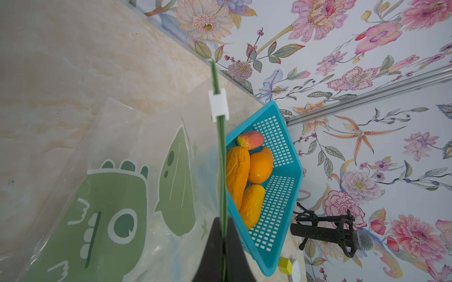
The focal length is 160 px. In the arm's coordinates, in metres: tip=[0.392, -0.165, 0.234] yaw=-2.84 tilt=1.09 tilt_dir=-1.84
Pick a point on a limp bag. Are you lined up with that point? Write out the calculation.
Limp bag: at (123, 223)
Spot straight below the gripper: (118, 212)
Gap right in the image ≈ 0.009 m
Gap up in the image ≈ -0.015 m
Image right, in the arm's axes = (cos(yaw), sin(yaw)) = (cos(-2.84), sin(-2.84)) = (-0.955, -0.297)
Image up, in the arm's axes = (-sin(yaw), cos(yaw)) = (0.297, -0.955)
Move = gap right * image right + gap up * image up = 0.009 * (-0.955, -0.297) + (-0.015) * (0.297, -0.955) = (-0.013, 0.012) m
Goal = tip + move = (0.392, -0.165) + (-0.013, 0.012) = (0.379, -0.153) m
Distance to move = sqrt((-0.013)^2 + 0.012^2) = 0.018 m
Lined up (within 0.02 m)? 0.018 < 0.02, so yes
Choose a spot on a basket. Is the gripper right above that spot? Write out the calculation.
Basket: at (262, 240)
Spot straight below the gripper: (118, 212)
Gap right in the image ≈ 0.300 m
Gap up in the image ≈ -0.065 m
Image right, in the arm's axes = (cos(yaw), sin(yaw)) = (cos(-2.84), sin(-2.84)) = (-0.955, -0.297)
Image up, in the arm's axes = (-sin(yaw), cos(yaw)) = (0.297, -0.955)
Move = gap right * image right + gap up * image up = 0.300 * (-0.955, -0.297) + (-0.065) * (0.297, -0.955) = (-0.306, -0.027) m
Goal = tip + move = (0.392, -0.165) + (-0.306, -0.027) = (0.086, -0.192) m
Distance to move = sqrt((-0.306)^2 + (-0.027)^2) = 0.307 m
Lined up (within 0.02 m)? 0.307 >= 0.02, so no
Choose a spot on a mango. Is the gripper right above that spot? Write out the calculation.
Mango: at (261, 160)
Spot straight below the gripper: (118, 212)
Gap right in the image ≈ 0.317 m
Gap up in the image ≈ 0.120 m
Image right, in the arm's axes = (cos(yaw), sin(yaw)) = (cos(-2.84), sin(-2.84)) = (-0.955, -0.297)
Image up, in the arm's axes = (-sin(yaw), cos(yaw)) = (0.297, -0.955)
Move = gap right * image right + gap up * image up = 0.317 * (-0.955, -0.297) + 0.120 * (0.297, -0.955) = (-0.267, -0.209) m
Goal = tip + move = (0.392, -0.165) + (-0.267, -0.209) = (0.125, -0.374) m
Distance to move = sqrt((-0.267)^2 + (-0.209)^2) = 0.339 m
Lined up (within 0.02 m)? 0.339 >= 0.02, so no
